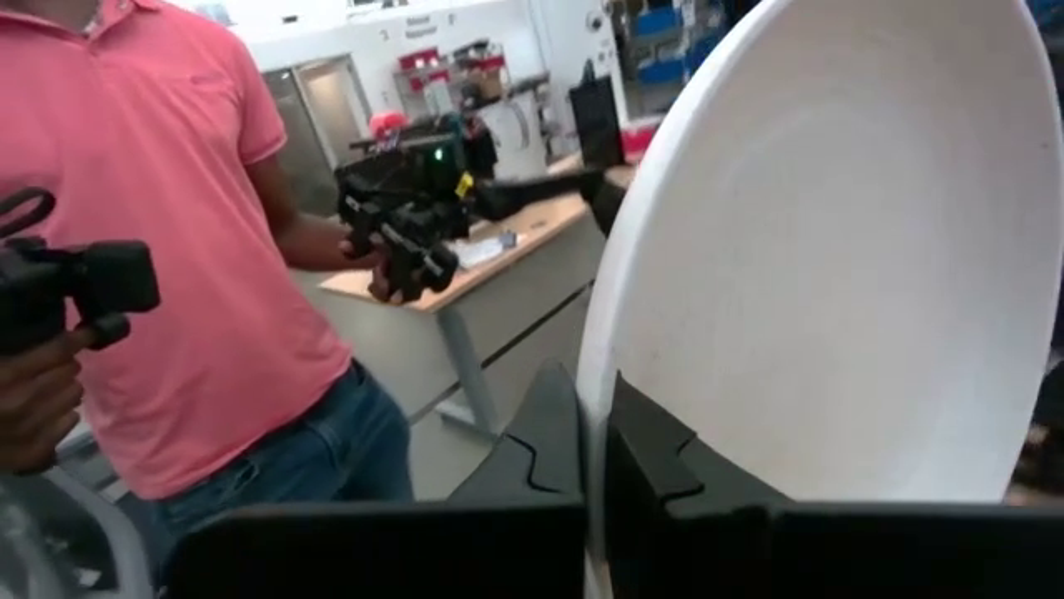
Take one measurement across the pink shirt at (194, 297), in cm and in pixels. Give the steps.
Actual size ≈ 47.2 cm
Edge pixels: (91, 32), (251, 443)
Size in the image = √((251 − 91)² + (443 − 32)²) = 441 px
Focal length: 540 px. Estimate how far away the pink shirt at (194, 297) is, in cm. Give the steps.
Distance = focal length × actual size / size in the image = 540 × 47.2 / 441 = 57.8 cm
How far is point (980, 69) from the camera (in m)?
0.148
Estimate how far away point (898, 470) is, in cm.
17.8
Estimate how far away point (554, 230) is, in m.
2.009
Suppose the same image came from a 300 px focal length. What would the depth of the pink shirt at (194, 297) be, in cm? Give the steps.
Distance = focal length × actual size / size in the image = 300 × 47.2 / 441 = 32.1 cm
